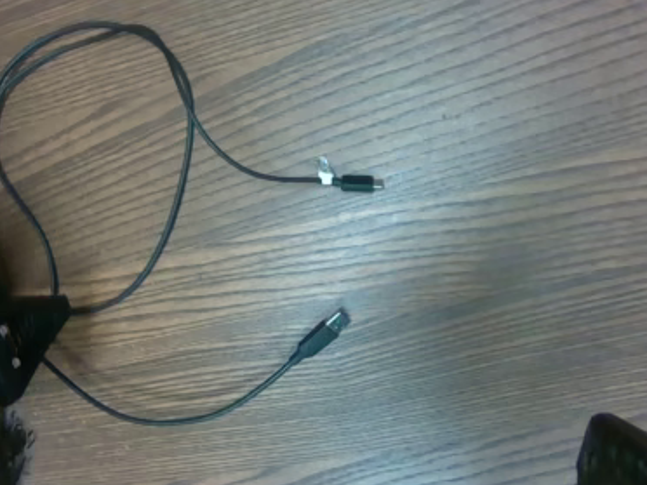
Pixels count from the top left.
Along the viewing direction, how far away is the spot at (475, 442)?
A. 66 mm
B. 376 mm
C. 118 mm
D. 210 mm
B.
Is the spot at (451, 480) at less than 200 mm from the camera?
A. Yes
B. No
B.
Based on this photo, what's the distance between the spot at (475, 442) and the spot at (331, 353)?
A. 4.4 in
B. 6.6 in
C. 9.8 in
A.
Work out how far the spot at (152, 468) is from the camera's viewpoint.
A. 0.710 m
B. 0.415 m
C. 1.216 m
B.
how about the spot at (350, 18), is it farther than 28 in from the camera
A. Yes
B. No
B.
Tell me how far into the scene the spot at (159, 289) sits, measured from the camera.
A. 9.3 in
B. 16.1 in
B.
